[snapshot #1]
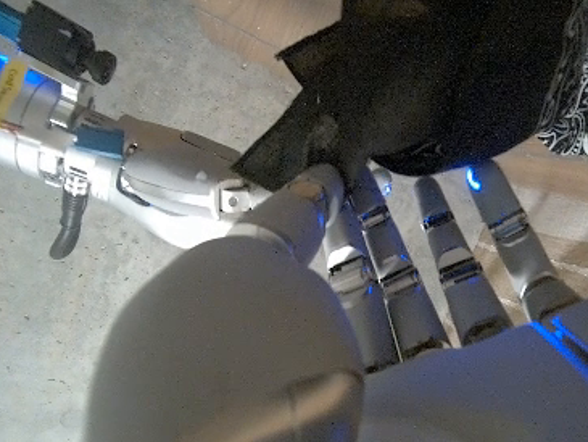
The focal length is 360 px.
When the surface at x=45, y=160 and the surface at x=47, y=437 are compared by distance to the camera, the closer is the surface at x=45, y=160.
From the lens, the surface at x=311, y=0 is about 0.341 m away.
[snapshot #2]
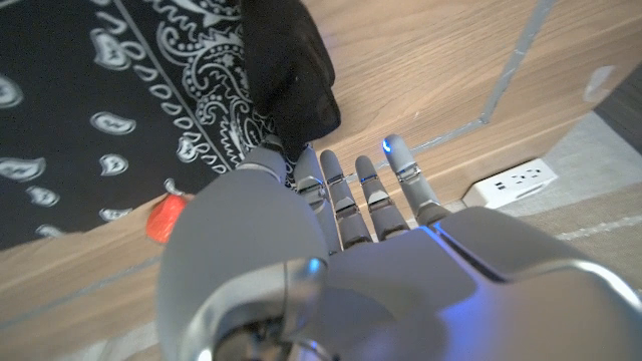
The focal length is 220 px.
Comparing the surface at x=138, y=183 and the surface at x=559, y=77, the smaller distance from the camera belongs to the surface at x=138, y=183.
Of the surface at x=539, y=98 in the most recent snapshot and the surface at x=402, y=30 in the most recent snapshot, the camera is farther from the surface at x=539, y=98 in the most recent snapshot.
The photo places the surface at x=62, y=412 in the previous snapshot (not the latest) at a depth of 0.853 m.
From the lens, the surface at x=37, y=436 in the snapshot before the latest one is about 0.855 m away.
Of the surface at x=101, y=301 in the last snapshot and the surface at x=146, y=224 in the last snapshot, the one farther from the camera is the surface at x=101, y=301 in the last snapshot.
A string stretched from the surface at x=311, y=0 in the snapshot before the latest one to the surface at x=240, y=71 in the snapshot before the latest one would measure 0.460 m.
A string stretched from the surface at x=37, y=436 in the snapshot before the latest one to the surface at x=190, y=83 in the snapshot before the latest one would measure 0.763 m.
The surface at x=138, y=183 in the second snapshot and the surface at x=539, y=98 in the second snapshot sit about 0.473 m from each other.
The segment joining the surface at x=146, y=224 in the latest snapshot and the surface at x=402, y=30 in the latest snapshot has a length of 0.285 m.
